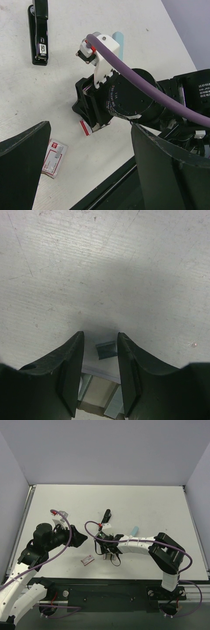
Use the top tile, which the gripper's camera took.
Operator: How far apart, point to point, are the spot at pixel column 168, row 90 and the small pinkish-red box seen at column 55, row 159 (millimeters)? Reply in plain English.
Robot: About 241 millimeters.
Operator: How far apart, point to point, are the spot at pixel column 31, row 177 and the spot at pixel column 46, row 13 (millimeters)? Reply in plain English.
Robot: About 348 millimeters.
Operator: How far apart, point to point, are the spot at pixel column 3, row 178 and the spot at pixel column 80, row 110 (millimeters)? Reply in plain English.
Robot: About 281 millimeters.
